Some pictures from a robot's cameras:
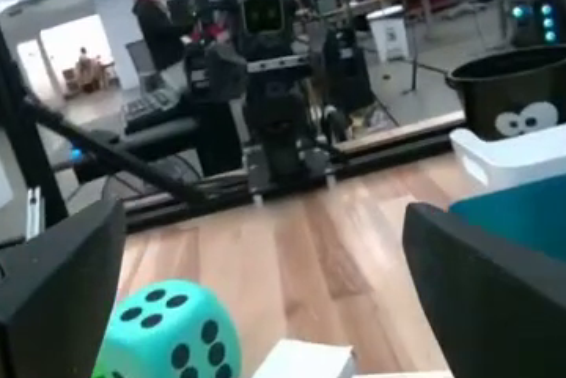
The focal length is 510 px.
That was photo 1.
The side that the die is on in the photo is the left.
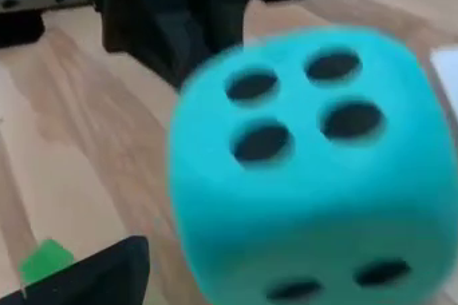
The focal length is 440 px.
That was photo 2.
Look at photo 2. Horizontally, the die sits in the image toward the right.
